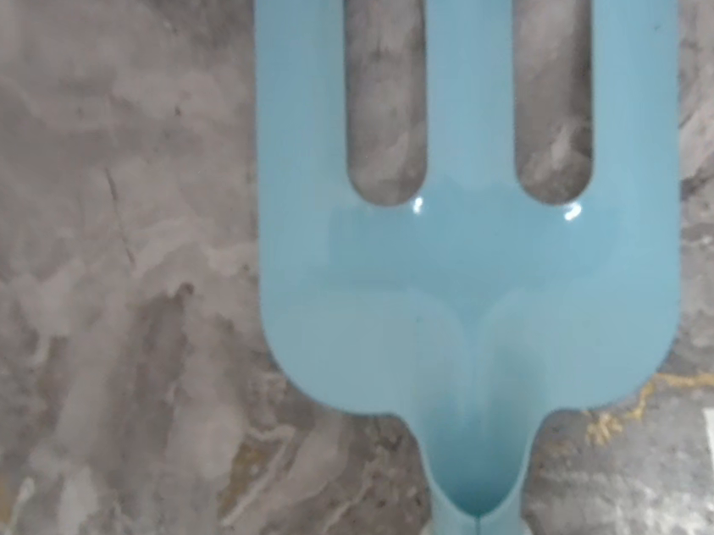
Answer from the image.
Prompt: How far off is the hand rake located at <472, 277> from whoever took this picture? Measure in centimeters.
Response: 8.7 cm

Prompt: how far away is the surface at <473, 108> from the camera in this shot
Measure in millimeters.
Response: 86 mm

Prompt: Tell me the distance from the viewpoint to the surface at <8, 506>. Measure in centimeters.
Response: 10.4 cm

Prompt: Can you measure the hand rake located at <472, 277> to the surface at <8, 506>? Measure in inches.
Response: 3.2 in

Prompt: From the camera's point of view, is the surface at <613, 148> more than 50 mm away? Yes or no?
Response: Yes

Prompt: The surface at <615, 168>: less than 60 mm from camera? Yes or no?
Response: No

